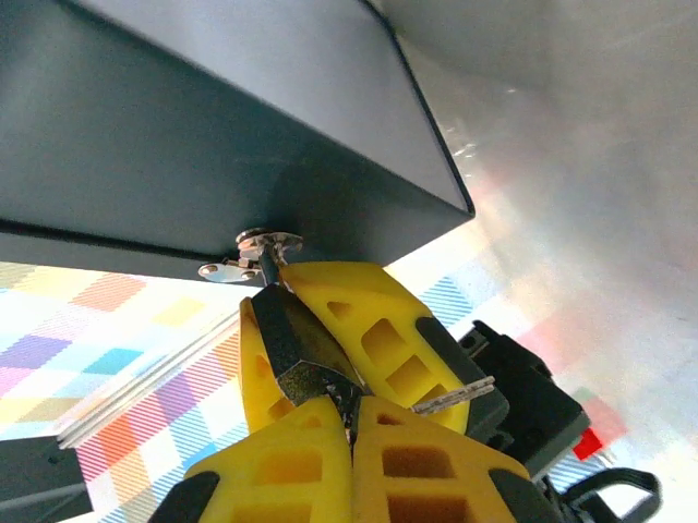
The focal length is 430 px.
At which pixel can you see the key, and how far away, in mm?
(453,393), 113 mm

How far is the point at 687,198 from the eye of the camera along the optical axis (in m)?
0.113

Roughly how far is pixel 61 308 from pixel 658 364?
0.743 metres

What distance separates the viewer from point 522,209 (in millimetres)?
226

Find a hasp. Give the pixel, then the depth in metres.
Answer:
(262, 242), 0.128 metres

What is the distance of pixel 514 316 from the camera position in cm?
44.8

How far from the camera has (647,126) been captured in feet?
0.359

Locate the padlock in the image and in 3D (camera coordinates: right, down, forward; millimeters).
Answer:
[251, 270], at (-31, 3, 145)

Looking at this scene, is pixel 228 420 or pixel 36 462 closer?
pixel 228 420

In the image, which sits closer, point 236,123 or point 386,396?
point 236,123

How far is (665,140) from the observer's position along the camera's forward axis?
106 mm

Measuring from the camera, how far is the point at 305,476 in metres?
0.072

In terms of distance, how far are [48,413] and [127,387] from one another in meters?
0.146

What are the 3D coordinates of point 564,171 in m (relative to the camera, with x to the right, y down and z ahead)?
(0.083, -0.034, 0.161)

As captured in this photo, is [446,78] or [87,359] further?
[87,359]

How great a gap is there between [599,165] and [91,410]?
1.080 m

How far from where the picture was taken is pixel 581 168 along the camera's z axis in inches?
5.86

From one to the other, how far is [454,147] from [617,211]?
129 mm

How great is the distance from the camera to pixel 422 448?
71mm

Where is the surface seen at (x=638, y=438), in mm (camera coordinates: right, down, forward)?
(219, 131, 315)
